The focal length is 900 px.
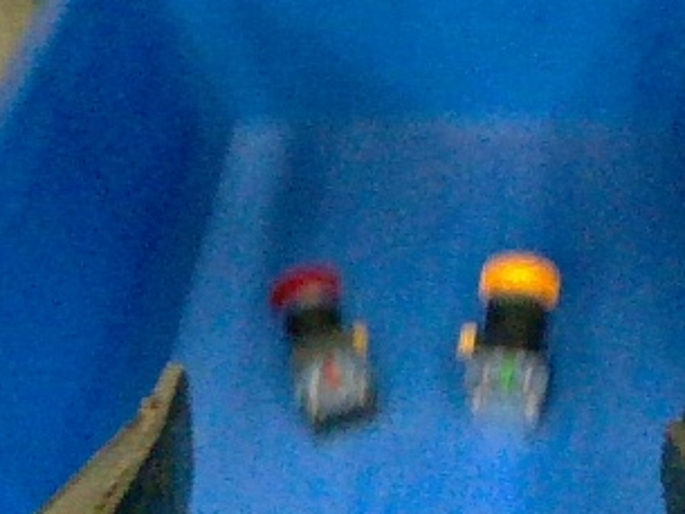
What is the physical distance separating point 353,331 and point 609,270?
145mm

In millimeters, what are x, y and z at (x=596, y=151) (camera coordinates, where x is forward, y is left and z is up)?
(555, -159, 66)

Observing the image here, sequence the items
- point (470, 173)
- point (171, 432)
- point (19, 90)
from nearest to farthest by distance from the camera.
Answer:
point (171, 432) → point (19, 90) → point (470, 173)

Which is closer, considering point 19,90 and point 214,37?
point 19,90

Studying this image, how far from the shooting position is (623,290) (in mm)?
479

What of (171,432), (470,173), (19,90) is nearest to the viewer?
(171,432)

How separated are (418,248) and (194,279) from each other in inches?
5.23

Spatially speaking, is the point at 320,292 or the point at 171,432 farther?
the point at 320,292

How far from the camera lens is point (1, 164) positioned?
382 millimetres

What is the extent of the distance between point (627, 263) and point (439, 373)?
0.13 m

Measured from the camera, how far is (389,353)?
471 millimetres

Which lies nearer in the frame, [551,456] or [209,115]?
[551,456]

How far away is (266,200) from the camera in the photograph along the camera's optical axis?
566mm

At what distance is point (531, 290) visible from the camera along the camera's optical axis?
1.489 ft

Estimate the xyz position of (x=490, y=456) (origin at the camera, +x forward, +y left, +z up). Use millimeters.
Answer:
(429, -71, -95)

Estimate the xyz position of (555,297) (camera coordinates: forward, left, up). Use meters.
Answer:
(0.476, -0.114, -0.021)

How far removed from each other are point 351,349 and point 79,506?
1.257 feet

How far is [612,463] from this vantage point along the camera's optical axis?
0.42m

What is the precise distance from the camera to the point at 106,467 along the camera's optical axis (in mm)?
83

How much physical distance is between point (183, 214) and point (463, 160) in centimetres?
17.9

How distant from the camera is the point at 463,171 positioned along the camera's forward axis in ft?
1.83

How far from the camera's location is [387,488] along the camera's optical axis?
0.43 m

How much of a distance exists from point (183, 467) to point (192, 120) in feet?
1.66
